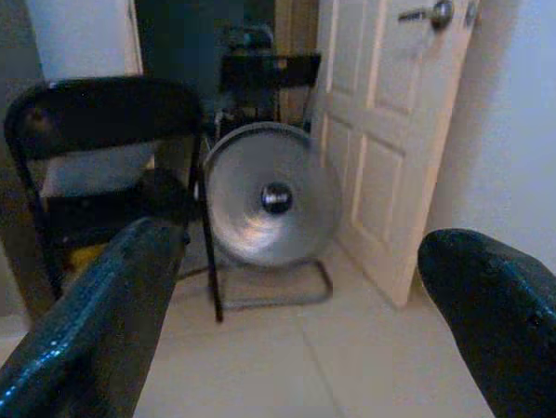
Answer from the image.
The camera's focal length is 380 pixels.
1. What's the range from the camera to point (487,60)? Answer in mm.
That's 857 mm.
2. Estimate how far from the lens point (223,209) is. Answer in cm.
I'd estimate 106.2 cm.
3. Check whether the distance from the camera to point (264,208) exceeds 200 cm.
No.
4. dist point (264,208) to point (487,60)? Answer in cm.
Looks like 64.7 cm.
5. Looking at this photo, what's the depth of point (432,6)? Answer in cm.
Its depth is about 86.6 cm.
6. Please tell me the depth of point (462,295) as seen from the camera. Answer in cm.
I'd say 8.4 cm.
